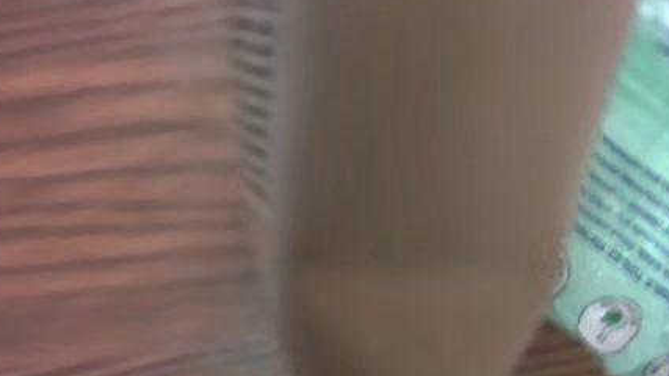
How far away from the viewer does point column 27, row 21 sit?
approx. 10.7 cm
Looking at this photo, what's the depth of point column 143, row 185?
approx. 11.7 cm
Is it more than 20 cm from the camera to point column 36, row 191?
no
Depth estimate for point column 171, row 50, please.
approx. 10.7 cm
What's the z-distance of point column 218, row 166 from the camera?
approx. 11.4 cm
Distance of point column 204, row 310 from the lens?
approx. 12.7 cm
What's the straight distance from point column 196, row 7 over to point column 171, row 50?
approx. 1.0 cm
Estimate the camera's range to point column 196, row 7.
approx. 10.4 cm
